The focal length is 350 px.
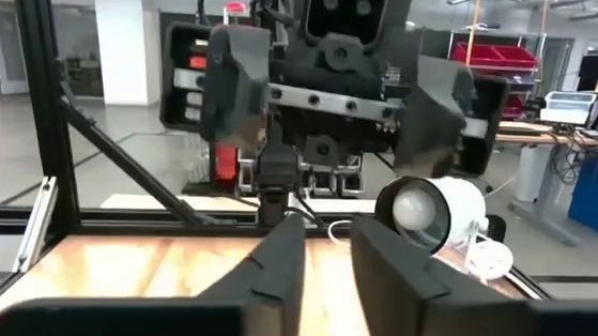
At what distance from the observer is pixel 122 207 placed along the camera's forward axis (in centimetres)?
66.2

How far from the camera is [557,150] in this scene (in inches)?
97.18

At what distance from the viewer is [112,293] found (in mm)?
444

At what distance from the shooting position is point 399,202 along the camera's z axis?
473mm

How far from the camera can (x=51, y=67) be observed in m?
0.503

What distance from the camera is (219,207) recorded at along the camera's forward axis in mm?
681

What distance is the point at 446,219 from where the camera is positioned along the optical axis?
434 millimetres

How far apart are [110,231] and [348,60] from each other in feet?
1.835

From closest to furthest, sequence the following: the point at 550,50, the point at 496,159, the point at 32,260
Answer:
the point at 32,260
the point at 496,159
the point at 550,50

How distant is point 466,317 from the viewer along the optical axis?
4.6cm

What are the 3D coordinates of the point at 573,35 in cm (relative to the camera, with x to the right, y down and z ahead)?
(351.8, -169.2, 442.8)

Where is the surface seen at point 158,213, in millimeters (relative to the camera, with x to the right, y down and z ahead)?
(-256, 83, 625)

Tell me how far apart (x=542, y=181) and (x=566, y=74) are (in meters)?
2.696

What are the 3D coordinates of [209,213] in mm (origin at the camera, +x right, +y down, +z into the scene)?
(-169, 85, 645)

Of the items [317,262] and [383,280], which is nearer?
[383,280]

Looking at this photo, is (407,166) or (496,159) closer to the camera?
(407,166)

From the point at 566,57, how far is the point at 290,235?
569.5cm

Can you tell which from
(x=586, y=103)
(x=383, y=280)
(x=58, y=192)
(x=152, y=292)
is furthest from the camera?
(x=586, y=103)

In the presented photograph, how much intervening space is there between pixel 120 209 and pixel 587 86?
15.594 ft

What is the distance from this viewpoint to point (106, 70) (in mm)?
4356

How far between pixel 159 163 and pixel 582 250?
3257 mm

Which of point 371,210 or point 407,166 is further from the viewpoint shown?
point 371,210

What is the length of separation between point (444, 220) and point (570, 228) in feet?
9.406
